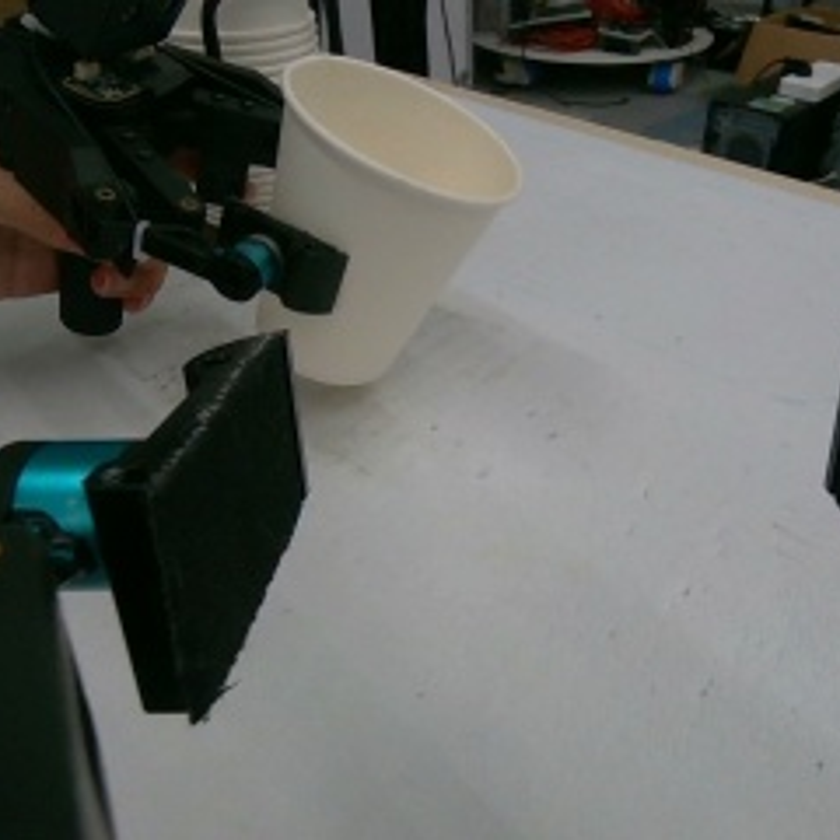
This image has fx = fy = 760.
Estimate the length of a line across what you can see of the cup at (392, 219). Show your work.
True size ~ 10.9 cm
Opposite edges: (377, 378), (406, 78)
Apparent size = sqrt((406 - 377)**2 + (378 - 78)**2) = 301 px
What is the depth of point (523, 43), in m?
2.745
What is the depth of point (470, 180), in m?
0.275
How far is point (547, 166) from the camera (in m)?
0.499
